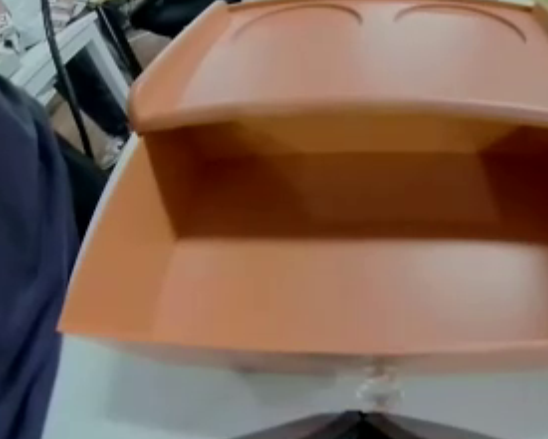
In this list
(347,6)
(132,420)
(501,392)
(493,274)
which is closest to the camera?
(501,392)

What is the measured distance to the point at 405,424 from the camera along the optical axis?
0.241 ft

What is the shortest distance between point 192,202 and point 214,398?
121 millimetres

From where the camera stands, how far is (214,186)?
0.207 metres

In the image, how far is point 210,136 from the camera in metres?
0.206

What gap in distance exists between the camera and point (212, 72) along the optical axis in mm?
169

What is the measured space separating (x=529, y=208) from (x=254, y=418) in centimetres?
18.7

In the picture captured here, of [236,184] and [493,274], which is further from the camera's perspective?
[236,184]

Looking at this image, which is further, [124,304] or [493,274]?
[124,304]

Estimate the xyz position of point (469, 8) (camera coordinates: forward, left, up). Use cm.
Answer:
(16.1, -12.1, 15.4)

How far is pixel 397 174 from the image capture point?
0.554ft

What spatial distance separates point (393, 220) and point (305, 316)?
70mm

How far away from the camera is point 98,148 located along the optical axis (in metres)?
1.848

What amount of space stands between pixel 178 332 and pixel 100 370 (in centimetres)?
5.6

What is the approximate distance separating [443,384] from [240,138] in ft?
0.606

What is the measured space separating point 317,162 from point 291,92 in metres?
0.061

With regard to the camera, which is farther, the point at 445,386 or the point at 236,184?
the point at 236,184

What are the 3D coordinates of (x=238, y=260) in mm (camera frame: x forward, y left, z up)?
(170, 20, -22)

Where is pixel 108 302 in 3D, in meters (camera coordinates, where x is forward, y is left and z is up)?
(0.155, 0.089, -0.040)

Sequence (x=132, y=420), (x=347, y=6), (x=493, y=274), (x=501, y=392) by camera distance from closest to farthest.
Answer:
(x=501, y=392) < (x=493, y=274) < (x=132, y=420) < (x=347, y=6)

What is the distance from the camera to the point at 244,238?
0.177m

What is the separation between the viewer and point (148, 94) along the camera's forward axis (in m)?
0.162

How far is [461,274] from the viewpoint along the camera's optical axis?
0.418ft
